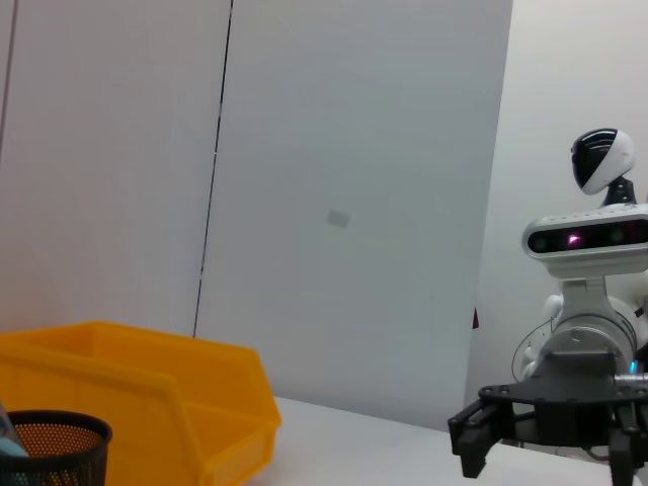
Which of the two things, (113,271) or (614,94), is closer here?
(113,271)

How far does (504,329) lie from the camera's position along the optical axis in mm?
2366

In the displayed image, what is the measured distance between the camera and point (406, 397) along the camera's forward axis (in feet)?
2.794

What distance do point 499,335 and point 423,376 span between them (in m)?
1.628

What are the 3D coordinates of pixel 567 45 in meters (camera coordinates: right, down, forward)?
(0.938, -0.755, 2.337)

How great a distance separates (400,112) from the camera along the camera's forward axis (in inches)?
33.57

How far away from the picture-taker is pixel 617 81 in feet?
7.595

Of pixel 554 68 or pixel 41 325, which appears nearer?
pixel 41 325

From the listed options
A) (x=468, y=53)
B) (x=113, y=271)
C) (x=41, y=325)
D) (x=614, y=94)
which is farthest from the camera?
(x=614, y=94)

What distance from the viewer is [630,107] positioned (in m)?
2.311

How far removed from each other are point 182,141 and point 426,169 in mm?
331

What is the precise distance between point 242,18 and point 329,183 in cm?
26.9

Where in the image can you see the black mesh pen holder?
(52, 454)

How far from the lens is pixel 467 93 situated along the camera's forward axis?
2.743 ft

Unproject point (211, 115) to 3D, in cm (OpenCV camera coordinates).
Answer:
(-15.1, -18.6, 88.2)

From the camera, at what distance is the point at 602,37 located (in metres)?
2.318

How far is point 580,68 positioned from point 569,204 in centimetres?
51.0

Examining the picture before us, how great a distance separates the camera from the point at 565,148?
7.661 feet

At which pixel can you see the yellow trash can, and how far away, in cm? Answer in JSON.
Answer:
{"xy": [162, 405], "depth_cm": 45.1}
